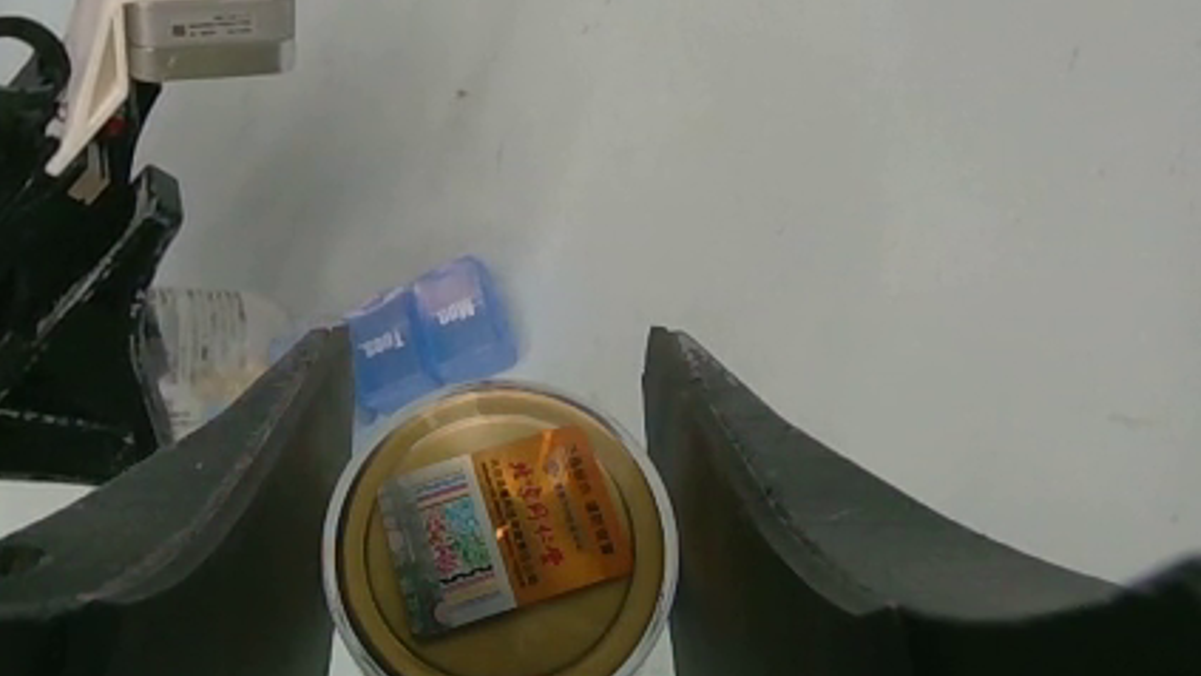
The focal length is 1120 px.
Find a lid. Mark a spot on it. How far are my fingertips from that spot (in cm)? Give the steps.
Where the fingertips would meet: at (500, 358), depth ≈ 14.9 cm
Lid: at (526, 663), depth ≈ 11.0 cm
Forward = object depth − fingertip depth = 11.0 − 14.9 = -3.9 cm
Right of the fingertips ≈ 0.3 cm
Down from the fingertips ≈ 2.6 cm
Straight-line distance = √(forward² + right² + down²) = √((-3.9)² + 0.3² + 2.6²) = 4.7 cm
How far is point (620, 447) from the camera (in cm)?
12.1
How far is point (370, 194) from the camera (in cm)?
44.8
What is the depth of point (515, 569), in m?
0.114
